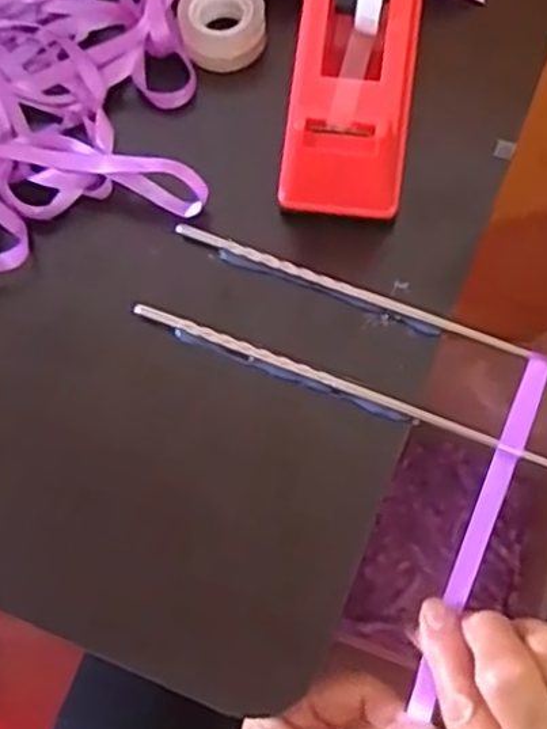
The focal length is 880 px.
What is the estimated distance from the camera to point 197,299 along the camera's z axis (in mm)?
440

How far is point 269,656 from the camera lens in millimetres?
386

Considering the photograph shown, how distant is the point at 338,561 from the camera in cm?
39.2

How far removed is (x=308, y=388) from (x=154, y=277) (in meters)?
0.101

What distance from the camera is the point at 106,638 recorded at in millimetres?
401

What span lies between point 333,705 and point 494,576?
74.1cm

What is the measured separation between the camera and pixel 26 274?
18.12 inches

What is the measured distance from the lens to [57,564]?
1.376 ft

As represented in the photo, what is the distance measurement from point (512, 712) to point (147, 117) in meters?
0.359

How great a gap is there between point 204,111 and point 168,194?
0.075m

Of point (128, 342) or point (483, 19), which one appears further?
point (483, 19)

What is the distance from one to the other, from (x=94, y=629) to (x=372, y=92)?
28.0cm

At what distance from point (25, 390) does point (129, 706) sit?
273 millimetres

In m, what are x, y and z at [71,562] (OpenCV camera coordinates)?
(-0.095, 0.093, 0.417)

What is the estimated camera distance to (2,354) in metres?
0.446

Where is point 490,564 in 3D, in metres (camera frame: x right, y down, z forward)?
(0.267, 0.245, 1.078)

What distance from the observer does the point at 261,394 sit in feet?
1.363

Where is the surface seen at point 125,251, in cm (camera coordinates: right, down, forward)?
(-7.7, -5.9, 45.9)

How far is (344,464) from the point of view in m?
0.402

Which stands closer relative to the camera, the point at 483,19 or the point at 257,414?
the point at 257,414
